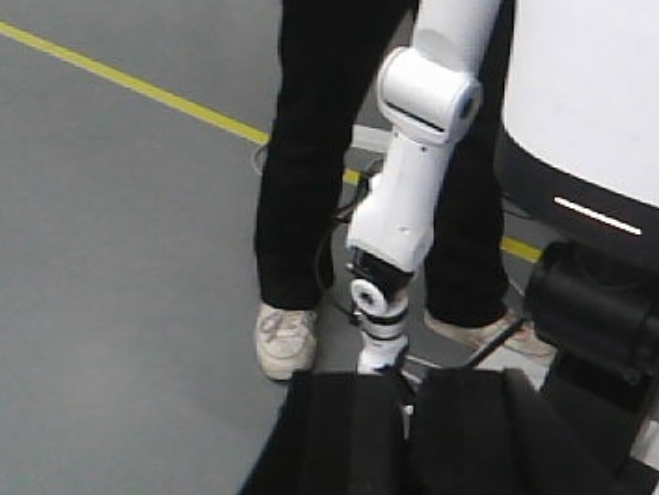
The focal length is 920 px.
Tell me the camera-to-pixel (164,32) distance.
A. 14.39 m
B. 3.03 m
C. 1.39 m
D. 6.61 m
B
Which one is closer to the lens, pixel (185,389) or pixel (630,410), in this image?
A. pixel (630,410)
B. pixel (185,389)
A
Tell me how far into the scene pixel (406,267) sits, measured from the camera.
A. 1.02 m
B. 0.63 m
A
